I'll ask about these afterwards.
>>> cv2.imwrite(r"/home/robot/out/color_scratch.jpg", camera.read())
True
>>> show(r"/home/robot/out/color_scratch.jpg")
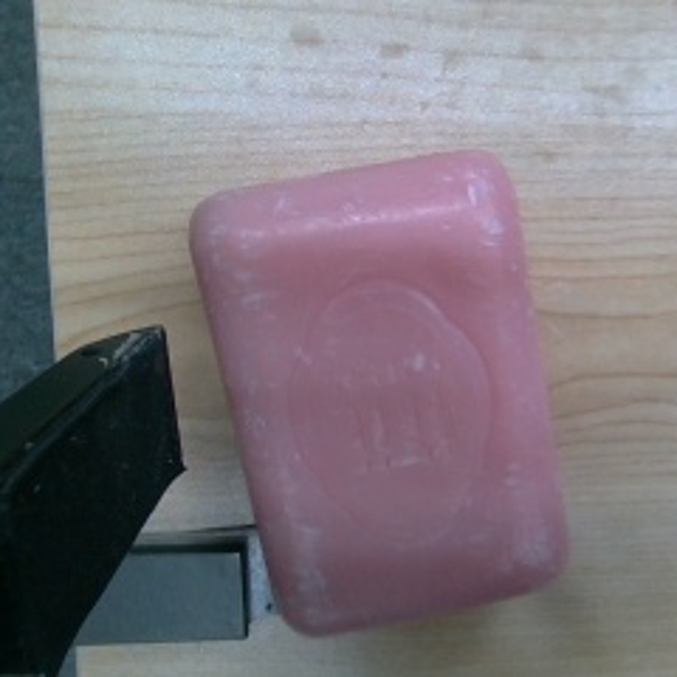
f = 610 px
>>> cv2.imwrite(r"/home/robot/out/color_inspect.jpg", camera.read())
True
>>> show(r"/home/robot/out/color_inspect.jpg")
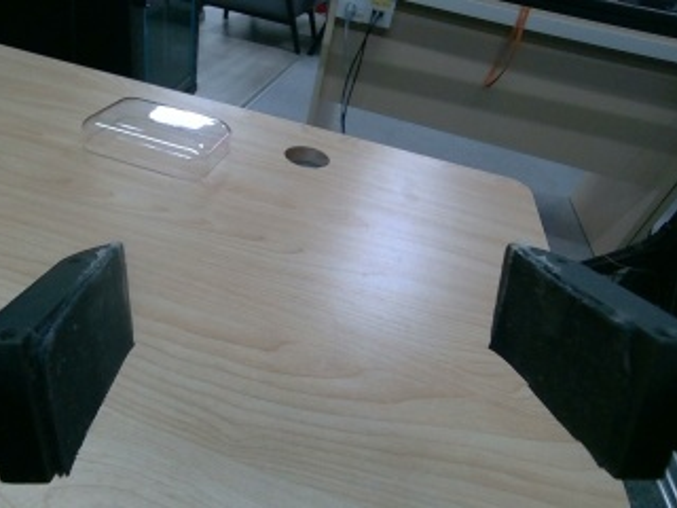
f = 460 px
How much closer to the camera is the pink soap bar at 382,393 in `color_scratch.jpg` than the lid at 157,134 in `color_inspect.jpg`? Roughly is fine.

34 cm

